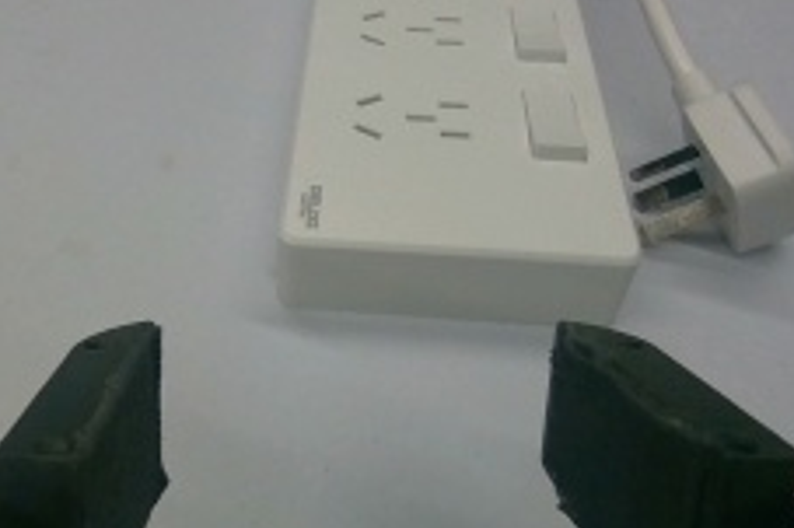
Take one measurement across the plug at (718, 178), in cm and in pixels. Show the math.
True size ≈ 3.7 cm
Edge pixels: (711, 91), (723, 230)
Size in the image = sqrt((723 - 711)^2 + (230 - 91)^2) = 140 px
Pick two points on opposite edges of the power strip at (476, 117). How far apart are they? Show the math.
True size ≈ 8.3 cm
Edge pixels: (299, 117), (603, 117)
Size in the image = 603 - 299 = 304 px
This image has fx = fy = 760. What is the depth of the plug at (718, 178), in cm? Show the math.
Depth = focal length * true size / size in the image = 760 * 3.7 / 140 = 20.1 cm
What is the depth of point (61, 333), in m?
0.197
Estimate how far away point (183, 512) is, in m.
0.166
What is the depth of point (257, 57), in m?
0.270
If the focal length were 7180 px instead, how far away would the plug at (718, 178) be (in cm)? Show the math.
Depth = focal length * true size / size in the image = 7180 * 3.7 / 140 = 189.8 cm
